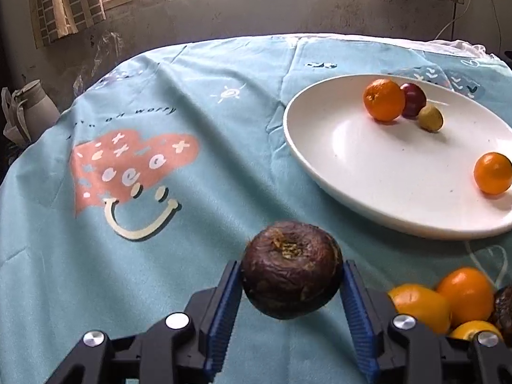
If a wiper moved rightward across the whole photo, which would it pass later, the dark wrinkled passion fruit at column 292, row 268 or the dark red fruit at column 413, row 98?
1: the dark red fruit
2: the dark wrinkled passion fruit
1: the dark red fruit

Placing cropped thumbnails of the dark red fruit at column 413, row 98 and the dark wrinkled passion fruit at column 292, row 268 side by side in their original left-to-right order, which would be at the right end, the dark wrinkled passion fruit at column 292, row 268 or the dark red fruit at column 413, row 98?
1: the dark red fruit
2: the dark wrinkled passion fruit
1: the dark red fruit

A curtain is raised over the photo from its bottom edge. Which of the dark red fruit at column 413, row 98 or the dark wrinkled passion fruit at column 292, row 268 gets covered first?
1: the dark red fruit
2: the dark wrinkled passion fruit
2: the dark wrinkled passion fruit

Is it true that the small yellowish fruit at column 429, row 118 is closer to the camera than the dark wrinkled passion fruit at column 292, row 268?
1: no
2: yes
1: no

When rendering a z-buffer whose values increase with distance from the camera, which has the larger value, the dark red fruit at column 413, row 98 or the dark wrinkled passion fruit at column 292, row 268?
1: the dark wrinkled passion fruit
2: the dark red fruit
2: the dark red fruit

